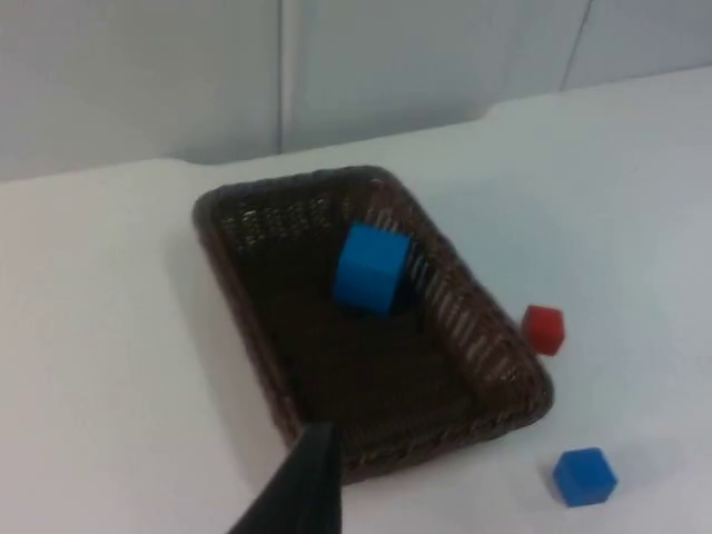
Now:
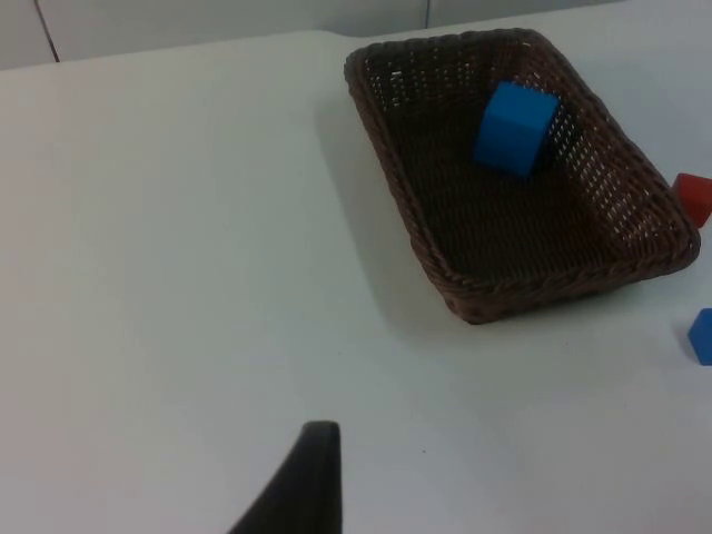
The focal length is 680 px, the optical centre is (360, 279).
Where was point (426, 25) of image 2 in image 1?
[279, 148]
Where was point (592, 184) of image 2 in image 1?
[450, 321]
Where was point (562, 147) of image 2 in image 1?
[419, 282]
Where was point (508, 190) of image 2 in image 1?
[370, 330]
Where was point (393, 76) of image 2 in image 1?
[245, 216]
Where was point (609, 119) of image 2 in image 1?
[458, 260]
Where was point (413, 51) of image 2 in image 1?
[264, 192]
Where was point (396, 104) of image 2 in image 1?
[251, 242]
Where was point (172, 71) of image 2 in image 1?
[3, 212]
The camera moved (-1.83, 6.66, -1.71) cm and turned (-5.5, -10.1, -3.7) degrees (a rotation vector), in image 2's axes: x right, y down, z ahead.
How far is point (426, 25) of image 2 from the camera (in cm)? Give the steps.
In image 1: (279, 148)
Lens distortion: small
With the camera's turn undone = (279, 148) rotated by (5.5, 10.1, 3.7) degrees = (410, 78)
Disparity in y = 78 - 25 = 53 px
Pixels from centre = 78 - 279 = -201 px
Depth = (focal length * move down - pixels from centre * move ahead) / disparity = (680 * 6.66 - (-201) * (-1.71)) / 53 = (4528.8 - 343.71) / 53 = 4185.09 / 53 = 79.0 cm
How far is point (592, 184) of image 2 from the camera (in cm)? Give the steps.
In image 1: (450, 321)
Lens distortion: small
With the camera's turn undone = (450, 321) rotated by (5.5, 10.1, 3.7) degrees = (575, 266)
Disparity in y = 266 - 184 = 82 px
Pixels from centre = 266 - 279 = -13 px
Depth = (focal length * move down - pixels from centre * move ahead) / disparity = (680 * 6.66 - (-13) * (-1.71)) / 82 = (4528.8 - 22.23) / 82 = 4506.57 / 82 = 55.0 cm
